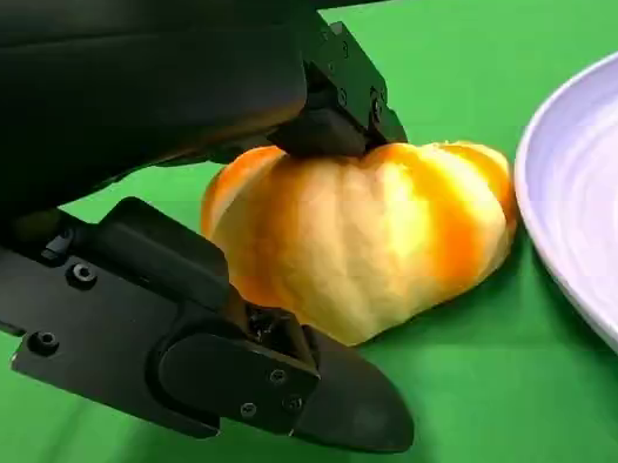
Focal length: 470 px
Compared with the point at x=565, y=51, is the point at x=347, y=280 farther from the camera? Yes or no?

No.

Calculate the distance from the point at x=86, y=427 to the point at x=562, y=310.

Roughly 149 millimeters.

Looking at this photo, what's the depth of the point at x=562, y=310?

Roughly 130 millimeters.

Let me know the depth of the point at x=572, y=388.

Roughly 113 millimeters.

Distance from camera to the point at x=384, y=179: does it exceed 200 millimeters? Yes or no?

No.

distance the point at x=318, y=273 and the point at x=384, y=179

Roughly 31 millimeters.

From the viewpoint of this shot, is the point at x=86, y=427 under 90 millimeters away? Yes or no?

No.

